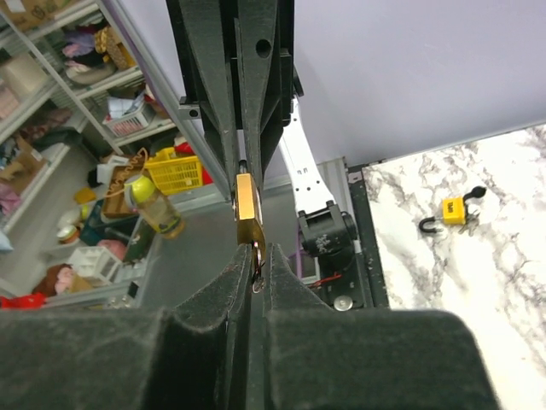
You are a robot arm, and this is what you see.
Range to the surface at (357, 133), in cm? 76 cm.
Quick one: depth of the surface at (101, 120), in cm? 227 cm.
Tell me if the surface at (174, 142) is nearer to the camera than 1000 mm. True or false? False.
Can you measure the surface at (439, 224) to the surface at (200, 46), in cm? 55 cm.
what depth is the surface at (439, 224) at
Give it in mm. 599 mm.
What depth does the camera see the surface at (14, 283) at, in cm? 202 cm.
